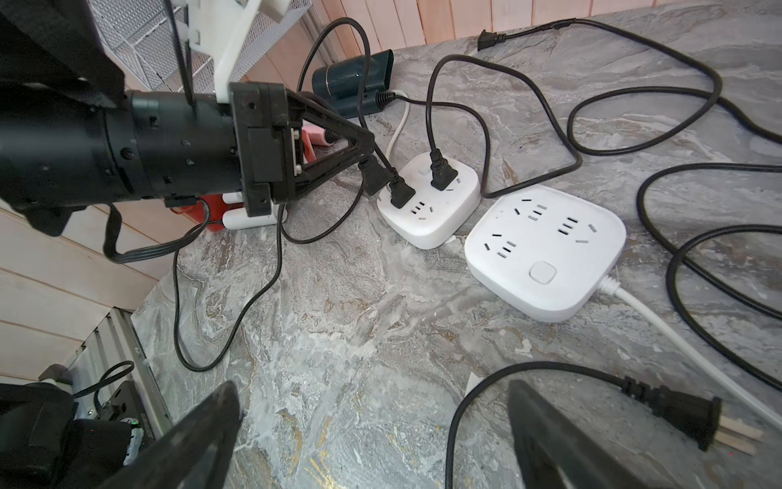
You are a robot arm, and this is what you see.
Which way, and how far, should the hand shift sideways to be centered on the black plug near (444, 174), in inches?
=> Right by 3 inches.
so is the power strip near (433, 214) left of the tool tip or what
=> No.
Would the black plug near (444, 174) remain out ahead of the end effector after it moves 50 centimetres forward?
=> No.
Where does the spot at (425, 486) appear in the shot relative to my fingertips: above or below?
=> Below.
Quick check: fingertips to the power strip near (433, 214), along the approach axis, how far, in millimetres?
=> 205 millimetres.
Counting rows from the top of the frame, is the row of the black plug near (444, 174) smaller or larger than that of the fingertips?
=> Smaller.
